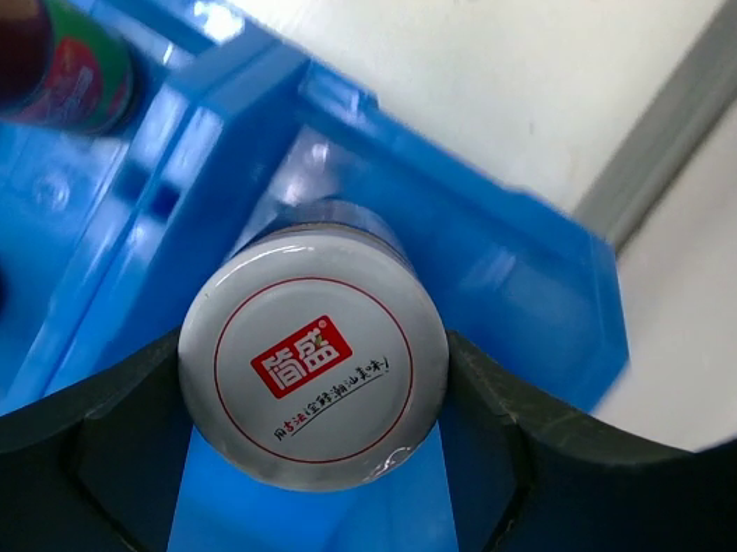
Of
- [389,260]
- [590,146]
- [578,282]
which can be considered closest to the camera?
[389,260]

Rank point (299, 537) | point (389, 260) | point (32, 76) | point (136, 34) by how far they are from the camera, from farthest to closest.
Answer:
point (299, 537)
point (136, 34)
point (32, 76)
point (389, 260)

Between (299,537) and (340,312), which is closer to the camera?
(340,312)

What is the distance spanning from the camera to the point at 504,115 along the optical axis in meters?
0.267

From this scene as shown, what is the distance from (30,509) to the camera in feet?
0.212

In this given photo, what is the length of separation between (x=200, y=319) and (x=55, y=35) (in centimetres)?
12.8

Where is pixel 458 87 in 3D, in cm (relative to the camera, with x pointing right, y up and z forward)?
(4.2, 9.0, 26.4)

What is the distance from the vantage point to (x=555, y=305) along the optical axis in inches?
8.50

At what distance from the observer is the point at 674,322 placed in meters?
0.281

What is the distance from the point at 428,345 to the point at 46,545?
0.257 feet

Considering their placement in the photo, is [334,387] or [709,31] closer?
[334,387]

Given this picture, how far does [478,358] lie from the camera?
0.119 meters

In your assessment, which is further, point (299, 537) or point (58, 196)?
point (299, 537)

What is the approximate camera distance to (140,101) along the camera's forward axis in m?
0.256

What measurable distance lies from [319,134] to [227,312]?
161 millimetres

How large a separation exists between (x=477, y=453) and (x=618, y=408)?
0.718 feet

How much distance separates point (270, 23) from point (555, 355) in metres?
0.195

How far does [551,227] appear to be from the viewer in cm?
22.2

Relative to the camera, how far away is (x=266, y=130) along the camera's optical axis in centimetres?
19.9

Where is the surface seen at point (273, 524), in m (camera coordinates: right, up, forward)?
(-0.052, -0.136, 0.296)

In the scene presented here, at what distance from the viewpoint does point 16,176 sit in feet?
0.855

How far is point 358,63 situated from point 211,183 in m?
0.123

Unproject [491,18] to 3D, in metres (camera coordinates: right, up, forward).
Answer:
(0.057, 0.120, 0.260)
